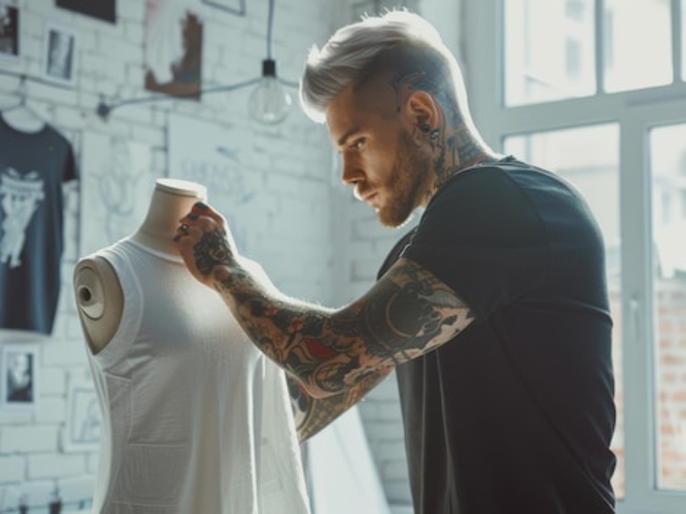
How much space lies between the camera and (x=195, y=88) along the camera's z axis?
4.22m

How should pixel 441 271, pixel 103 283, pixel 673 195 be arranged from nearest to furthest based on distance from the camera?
pixel 441 271 < pixel 103 283 < pixel 673 195

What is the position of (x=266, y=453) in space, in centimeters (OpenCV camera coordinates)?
(-15, 38, 227)

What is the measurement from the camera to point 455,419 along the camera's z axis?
5.92 feet

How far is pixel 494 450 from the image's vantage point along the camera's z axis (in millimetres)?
1775

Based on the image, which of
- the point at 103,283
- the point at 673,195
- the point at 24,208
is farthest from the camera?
the point at 673,195

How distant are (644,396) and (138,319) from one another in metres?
2.54

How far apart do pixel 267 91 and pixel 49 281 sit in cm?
90

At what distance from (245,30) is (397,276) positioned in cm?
289

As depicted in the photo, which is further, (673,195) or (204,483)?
(673,195)

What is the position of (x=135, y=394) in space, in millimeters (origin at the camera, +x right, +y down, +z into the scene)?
(-371, 247, 2081)

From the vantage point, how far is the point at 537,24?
4.75 metres

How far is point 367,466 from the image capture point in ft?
14.4

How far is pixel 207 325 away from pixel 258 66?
2.53 meters

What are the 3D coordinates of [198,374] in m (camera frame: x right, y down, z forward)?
(-0.26, 0.21, 2.13)

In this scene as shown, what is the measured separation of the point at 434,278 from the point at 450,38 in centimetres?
312

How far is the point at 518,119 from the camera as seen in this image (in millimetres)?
4587

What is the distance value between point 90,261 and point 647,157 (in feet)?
8.70

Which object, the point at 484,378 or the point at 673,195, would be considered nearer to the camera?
the point at 484,378

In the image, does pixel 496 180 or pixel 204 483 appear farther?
pixel 204 483

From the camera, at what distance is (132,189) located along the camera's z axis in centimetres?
390

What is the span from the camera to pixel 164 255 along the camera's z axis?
2177mm

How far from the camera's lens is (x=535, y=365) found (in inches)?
70.0
